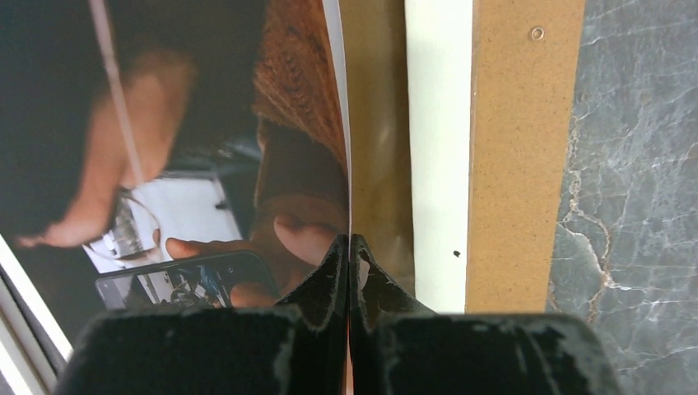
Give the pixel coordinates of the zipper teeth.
Not in this picture
Q: distance between the phone near (196, 281) and the surface at (217, 80)?
11.5 cm
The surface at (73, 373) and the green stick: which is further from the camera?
Green stick not found
